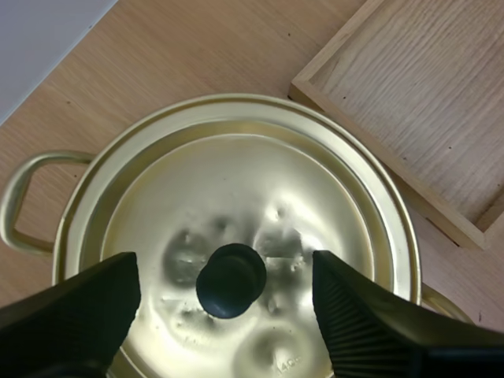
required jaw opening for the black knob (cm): 2.5
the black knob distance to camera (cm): 11.4
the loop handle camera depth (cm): 13.5
